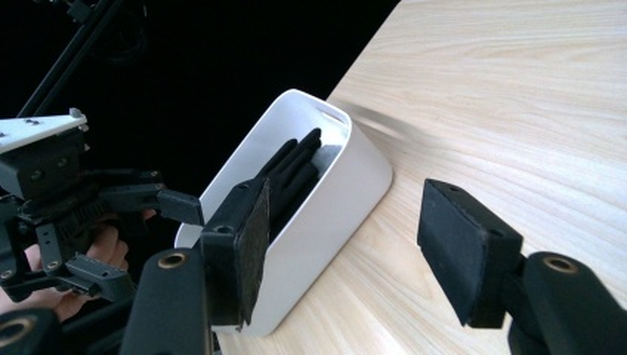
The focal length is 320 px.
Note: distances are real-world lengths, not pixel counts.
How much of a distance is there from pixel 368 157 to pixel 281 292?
0.167 meters

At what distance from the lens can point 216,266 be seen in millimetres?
71

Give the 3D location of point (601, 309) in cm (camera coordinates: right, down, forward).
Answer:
(5.0, 2.3, 5.5)

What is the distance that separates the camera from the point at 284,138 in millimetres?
480

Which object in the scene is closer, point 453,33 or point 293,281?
point 293,281

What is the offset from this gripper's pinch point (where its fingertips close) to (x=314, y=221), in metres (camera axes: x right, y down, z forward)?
(-0.007, 0.033, 0.201)

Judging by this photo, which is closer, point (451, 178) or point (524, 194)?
point (524, 194)

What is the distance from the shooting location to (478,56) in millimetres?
368

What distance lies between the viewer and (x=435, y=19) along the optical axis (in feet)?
1.501

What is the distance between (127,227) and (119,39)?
0.786 m

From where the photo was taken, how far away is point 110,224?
0.916ft

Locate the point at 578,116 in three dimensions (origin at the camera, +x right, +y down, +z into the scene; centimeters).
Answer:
(22.0, -5.2, 26.3)

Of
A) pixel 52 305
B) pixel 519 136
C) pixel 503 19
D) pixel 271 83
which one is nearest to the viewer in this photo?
pixel 52 305

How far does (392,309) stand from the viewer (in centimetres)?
29.2

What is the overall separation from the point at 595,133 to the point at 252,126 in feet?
3.130

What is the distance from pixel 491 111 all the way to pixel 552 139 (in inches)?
2.65

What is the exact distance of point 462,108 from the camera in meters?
0.349

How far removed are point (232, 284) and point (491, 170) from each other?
28.7cm

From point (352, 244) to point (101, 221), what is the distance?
0.246 meters

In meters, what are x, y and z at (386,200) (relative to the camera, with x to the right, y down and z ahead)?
(0.083, 0.024, 0.358)

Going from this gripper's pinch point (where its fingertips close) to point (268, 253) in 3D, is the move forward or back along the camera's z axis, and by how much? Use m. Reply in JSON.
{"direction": "forward", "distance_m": 0.189}

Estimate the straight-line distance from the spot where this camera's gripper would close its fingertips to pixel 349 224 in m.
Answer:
0.241

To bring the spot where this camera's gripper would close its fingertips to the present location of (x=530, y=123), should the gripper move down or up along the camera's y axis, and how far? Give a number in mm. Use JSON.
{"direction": "up", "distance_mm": 58}

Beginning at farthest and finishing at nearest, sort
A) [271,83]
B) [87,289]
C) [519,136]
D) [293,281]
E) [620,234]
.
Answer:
[271,83]
[293,281]
[519,136]
[620,234]
[87,289]

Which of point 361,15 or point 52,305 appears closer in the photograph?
point 52,305

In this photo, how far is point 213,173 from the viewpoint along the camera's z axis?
1.102 metres

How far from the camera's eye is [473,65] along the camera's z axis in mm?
366
